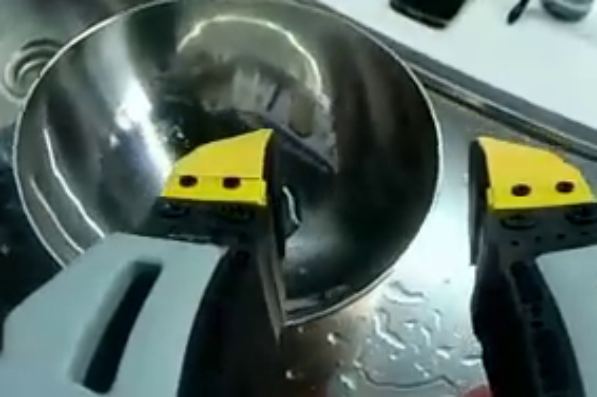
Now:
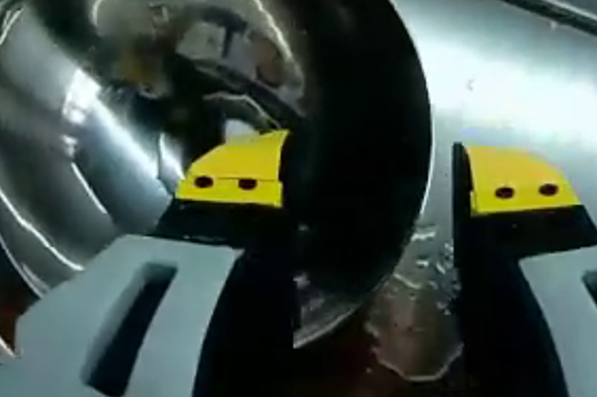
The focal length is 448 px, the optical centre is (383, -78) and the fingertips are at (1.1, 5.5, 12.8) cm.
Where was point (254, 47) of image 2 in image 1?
[297, 108]
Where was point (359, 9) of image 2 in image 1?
[392, 85]
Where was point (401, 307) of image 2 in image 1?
[380, 363]
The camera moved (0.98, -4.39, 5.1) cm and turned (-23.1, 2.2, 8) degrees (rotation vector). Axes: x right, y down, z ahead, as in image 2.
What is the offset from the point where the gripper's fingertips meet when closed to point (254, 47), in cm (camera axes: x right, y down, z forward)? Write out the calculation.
In image 1: (297, 108)
Lens distortion: too large to triangulate
Depth by eye ≈ 19.0 cm
Right of the camera ≈ -5.8 cm
Down from the camera ≈ 5.6 cm
From the fingertips = (right, down, depth) − fingertips = (-5.8, 5.6, 19.0) − (1.1, 5.5, 12.8) = (-6.9, 0.1, 6.2) cm
Is that point where the fingertips would close? no
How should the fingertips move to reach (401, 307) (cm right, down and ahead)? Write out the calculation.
In image 1: (380, 363)
Lens distortion: too large to triangulate
Depth by eye ≈ 15.7 cm
Right of the camera ≈ 0.9 cm
Down from the camera ≈ 18.7 cm
From the fingertips = (right, down, depth) − fingertips = (0.9, 18.7, 15.7) − (1.1, 5.5, 12.8) = (-0.2, 13.2, 2.9) cm
Is that point where the fingertips would close? no
